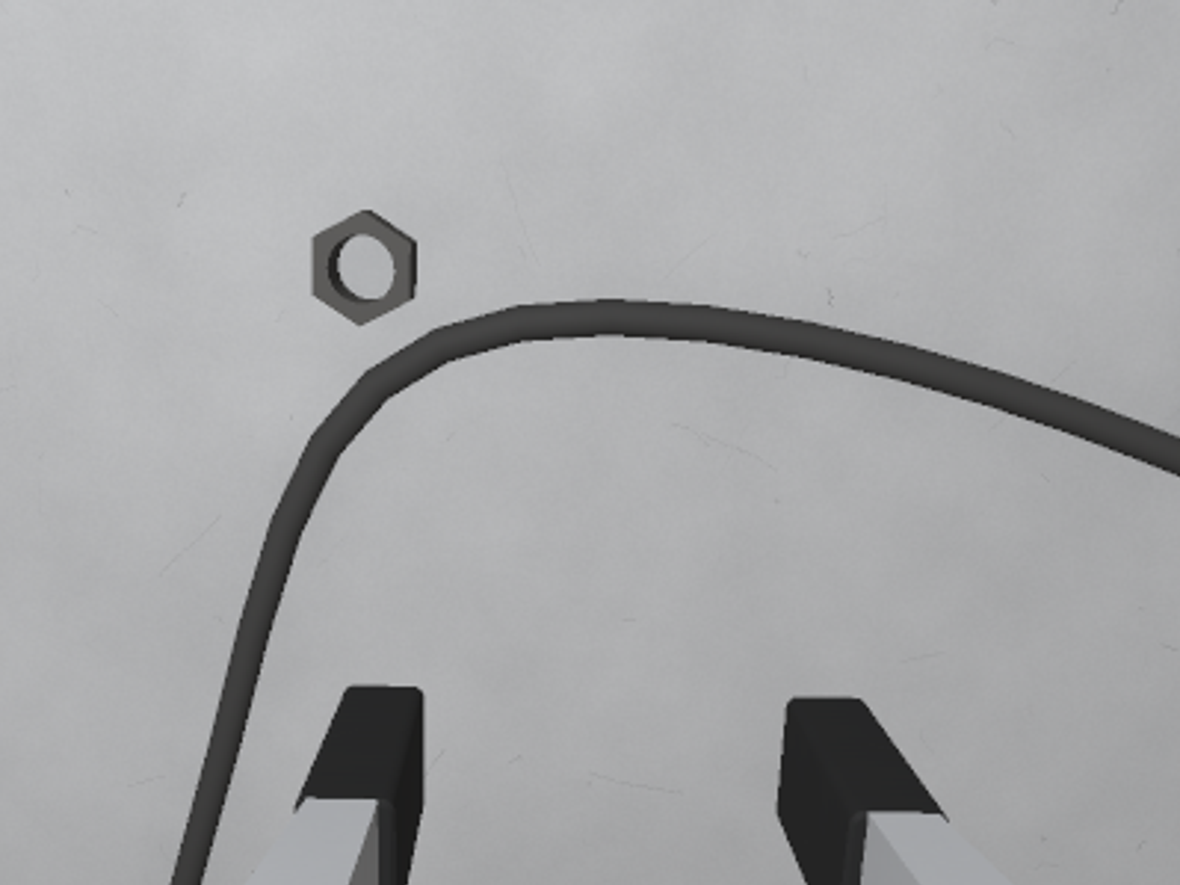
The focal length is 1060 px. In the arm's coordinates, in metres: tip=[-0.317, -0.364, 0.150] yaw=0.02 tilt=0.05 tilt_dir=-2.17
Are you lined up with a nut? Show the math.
Nut: at (329, 270)
Going straight down, the gripper lands at: (593, 581)
Gap right in the picture ≈ -0.046 m
Gap up in the picture ≈ 0.055 m
Picture right, in the arm's axes = (cos(yaw), sin(yaw)) = (cos(0.02), sin(0.02)) = (1.000, 0.020)
Picture up, in the arm's axes = (-sin(yaw), cos(yaw)) = (-0.020, 1.000)
Move = gap right · picture right + gap up · picture up = -0.046 · (1.000, 0.020) + 0.055 · (-0.020, 1.000) = (-0.047, 0.054) m
Target = tip + move = (-0.317, -0.364) + (-0.047, 0.054) = (-0.364, -0.310) m
Distance to move = √((-0.047)² + 0.054²) = 0.072 m
Lined up (within 0.02 m)? 0.072 ≥ 0.02, so no
